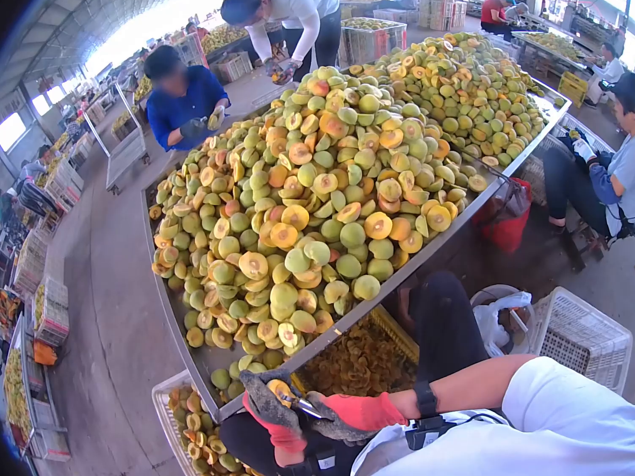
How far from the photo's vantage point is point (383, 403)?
0.297 metres

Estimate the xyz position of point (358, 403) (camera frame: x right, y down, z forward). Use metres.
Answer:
(0.050, 0.232, 0.308)

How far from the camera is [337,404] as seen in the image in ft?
1.030

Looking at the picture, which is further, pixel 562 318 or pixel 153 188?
pixel 153 188

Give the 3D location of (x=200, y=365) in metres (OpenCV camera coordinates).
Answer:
(-0.320, 0.327, 0.578)

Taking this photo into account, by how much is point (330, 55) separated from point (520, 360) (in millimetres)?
1534

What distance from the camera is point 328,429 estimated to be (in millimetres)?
297

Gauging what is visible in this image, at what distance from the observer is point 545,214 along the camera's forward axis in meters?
0.942

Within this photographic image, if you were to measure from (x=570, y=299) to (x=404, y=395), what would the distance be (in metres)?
0.777

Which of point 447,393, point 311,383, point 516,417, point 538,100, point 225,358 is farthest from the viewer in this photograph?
point 538,100

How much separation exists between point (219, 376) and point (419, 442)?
488 mm

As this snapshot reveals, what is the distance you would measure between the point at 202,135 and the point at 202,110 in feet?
0.496

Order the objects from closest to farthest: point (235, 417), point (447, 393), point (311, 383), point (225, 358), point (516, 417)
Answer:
point (516, 417) → point (447, 393) → point (235, 417) → point (225, 358) → point (311, 383)

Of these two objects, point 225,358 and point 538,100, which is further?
point 538,100

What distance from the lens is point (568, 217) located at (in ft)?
2.854

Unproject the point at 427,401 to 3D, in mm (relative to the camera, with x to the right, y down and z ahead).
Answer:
(137, 215, 270)

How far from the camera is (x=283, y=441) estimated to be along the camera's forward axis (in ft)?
0.954

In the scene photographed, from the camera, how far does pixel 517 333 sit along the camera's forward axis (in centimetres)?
61.3

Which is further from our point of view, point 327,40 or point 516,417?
point 327,40

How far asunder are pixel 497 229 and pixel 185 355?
110.7cm

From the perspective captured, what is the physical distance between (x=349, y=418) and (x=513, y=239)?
3.269 feet

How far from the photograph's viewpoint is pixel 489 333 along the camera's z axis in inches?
21.77

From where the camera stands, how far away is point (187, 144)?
120.6cm
